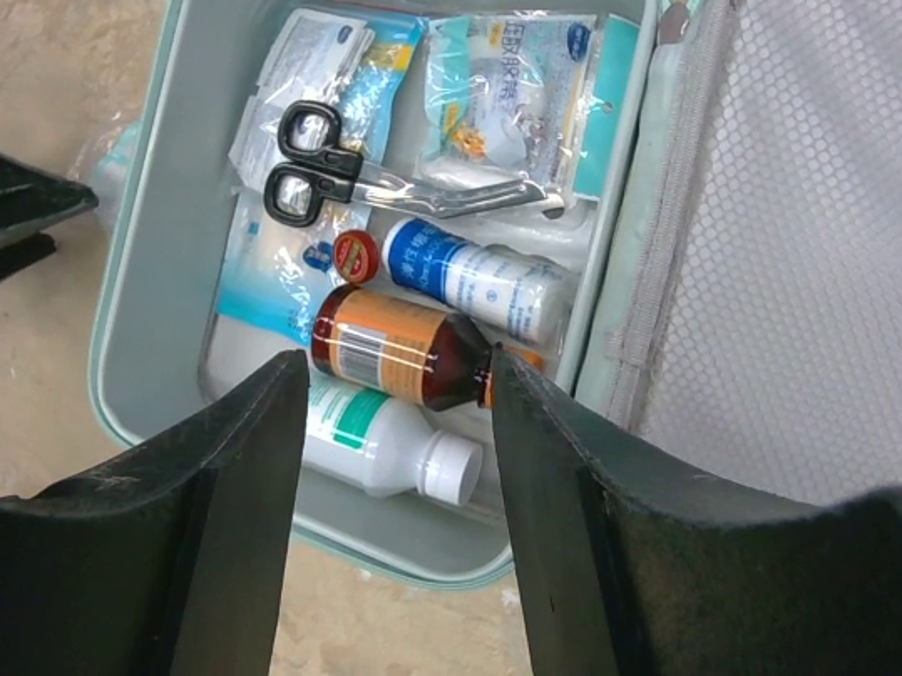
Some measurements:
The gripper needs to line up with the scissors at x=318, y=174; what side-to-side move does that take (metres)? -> 0.039 m left
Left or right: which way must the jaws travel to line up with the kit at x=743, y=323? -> Right
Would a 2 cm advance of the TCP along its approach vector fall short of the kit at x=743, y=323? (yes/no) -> Yes
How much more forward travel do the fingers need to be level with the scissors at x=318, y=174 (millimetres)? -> 165 mm
